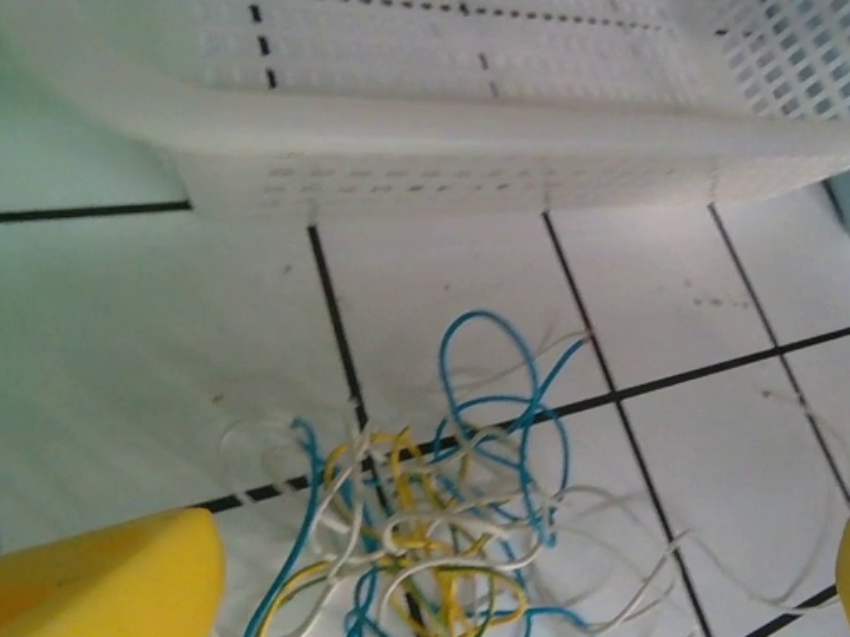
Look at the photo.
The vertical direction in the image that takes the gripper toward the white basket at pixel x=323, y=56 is up.
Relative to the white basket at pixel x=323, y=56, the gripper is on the right.
